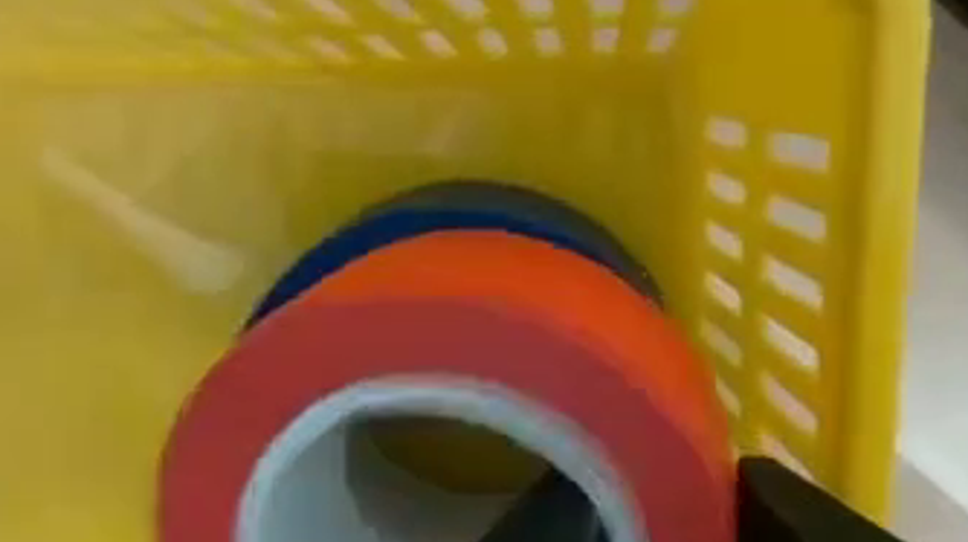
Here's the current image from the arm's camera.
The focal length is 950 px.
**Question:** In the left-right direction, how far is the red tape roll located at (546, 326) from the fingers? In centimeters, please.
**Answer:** 1.5 cm to the left

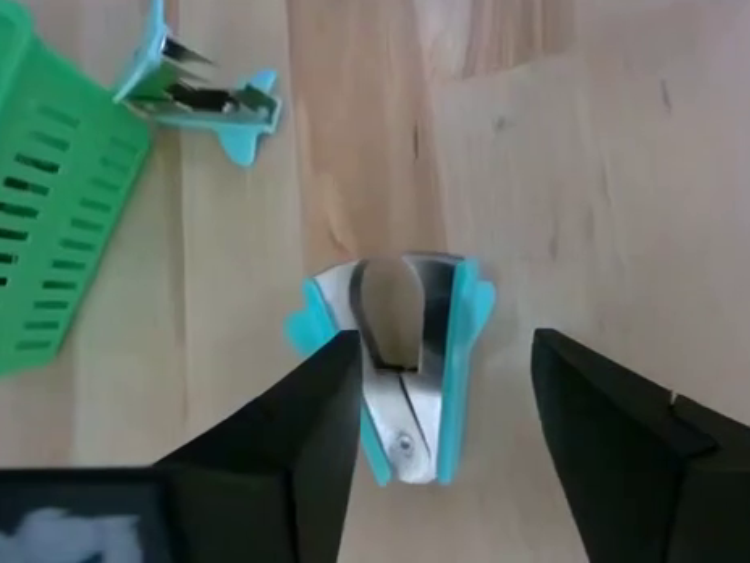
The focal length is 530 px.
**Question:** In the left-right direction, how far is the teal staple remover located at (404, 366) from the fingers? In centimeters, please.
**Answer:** 1.2 cm to the left

